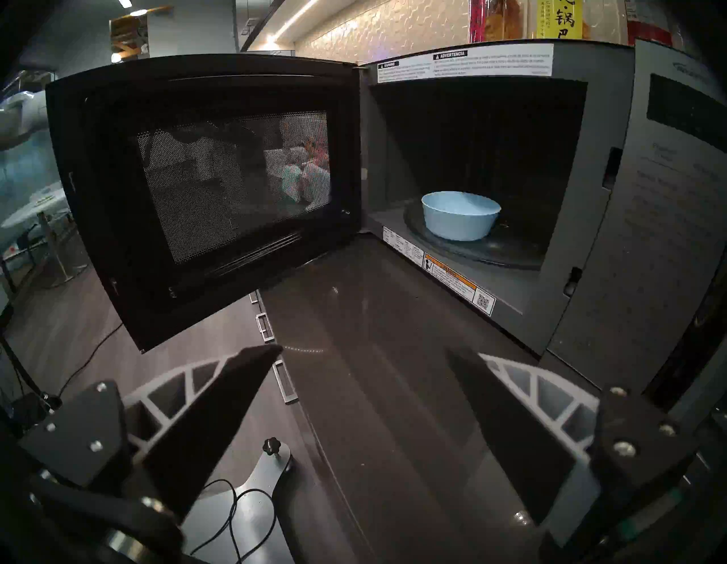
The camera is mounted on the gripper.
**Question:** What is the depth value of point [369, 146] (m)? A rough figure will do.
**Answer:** 0.48 meters.

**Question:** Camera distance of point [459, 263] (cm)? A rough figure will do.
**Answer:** 38 centimeters.

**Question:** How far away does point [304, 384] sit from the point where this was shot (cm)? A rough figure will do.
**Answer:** 27 centimeters.

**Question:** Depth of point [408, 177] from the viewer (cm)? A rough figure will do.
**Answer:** 56 centimeters.

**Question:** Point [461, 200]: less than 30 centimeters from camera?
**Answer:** No.

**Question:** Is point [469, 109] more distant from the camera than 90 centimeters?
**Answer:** No.

